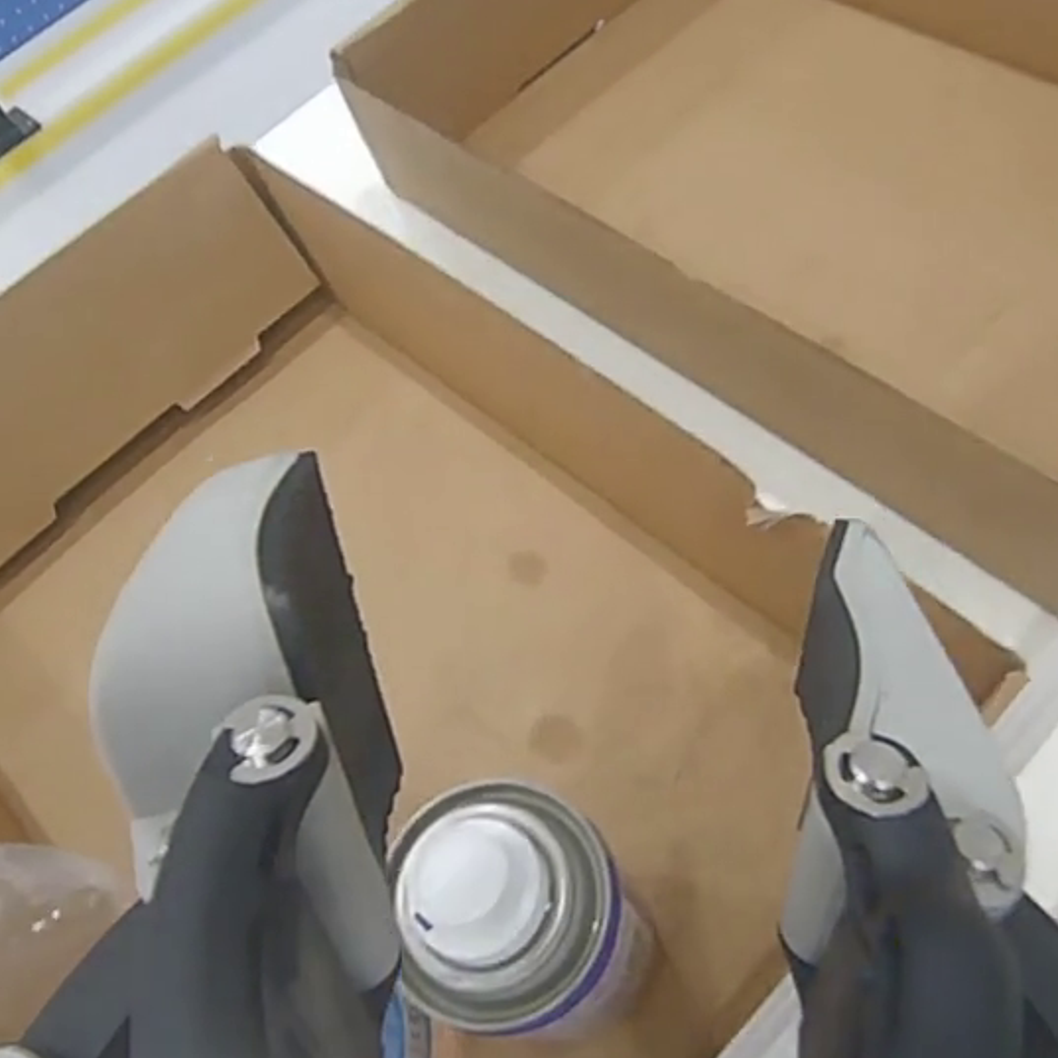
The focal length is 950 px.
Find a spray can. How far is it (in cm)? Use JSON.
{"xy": [525, 928], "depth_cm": 15.7}
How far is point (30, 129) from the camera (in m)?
1.90
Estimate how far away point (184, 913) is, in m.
0.08
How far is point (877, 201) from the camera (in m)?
0.35
